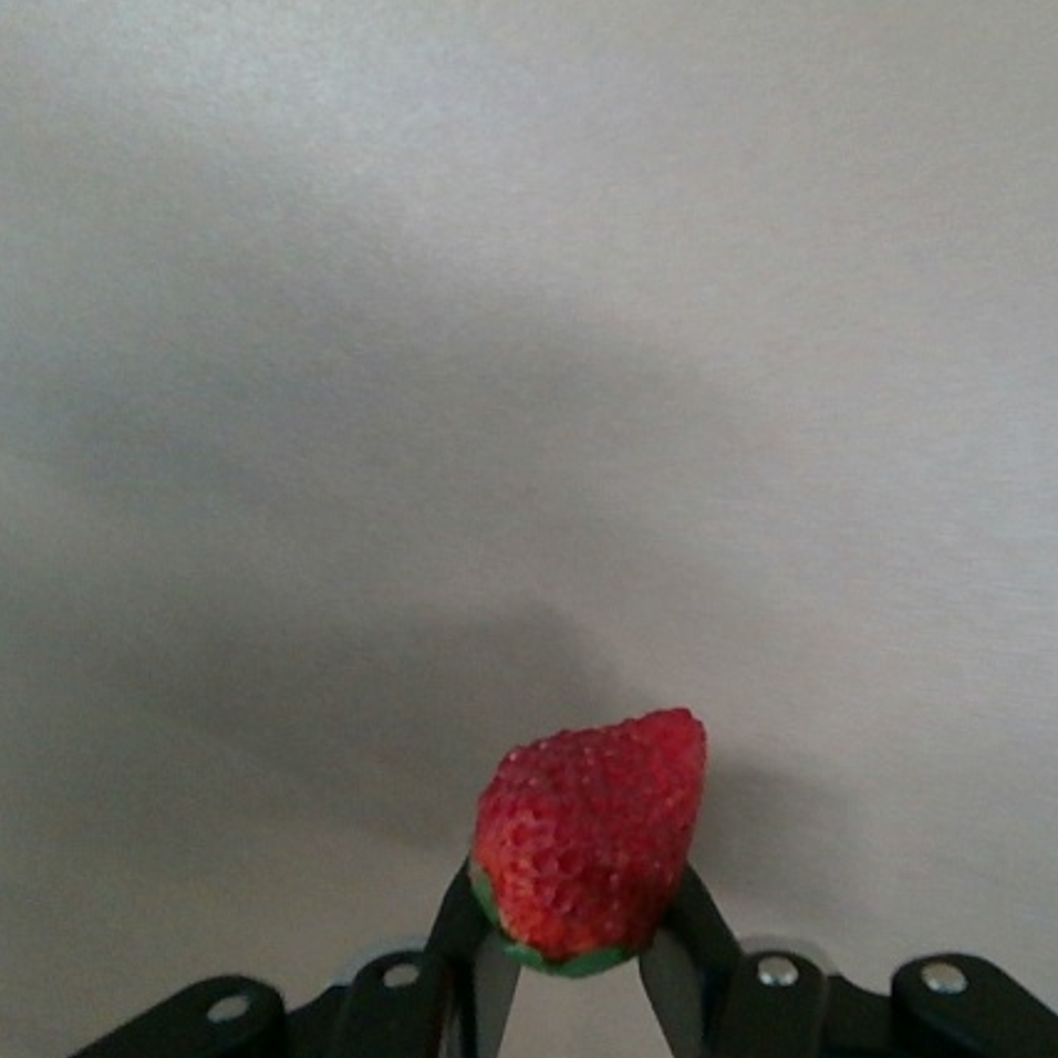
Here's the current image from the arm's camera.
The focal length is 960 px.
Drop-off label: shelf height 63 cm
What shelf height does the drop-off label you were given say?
63 cm

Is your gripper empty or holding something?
Holding something

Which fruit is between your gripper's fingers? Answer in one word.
Strawberry

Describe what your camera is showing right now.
A red strawberry with a bit of green at its base is held between the black fingers of my gripper, above a plain grey surface.

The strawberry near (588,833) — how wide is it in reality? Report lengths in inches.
1.2 inches

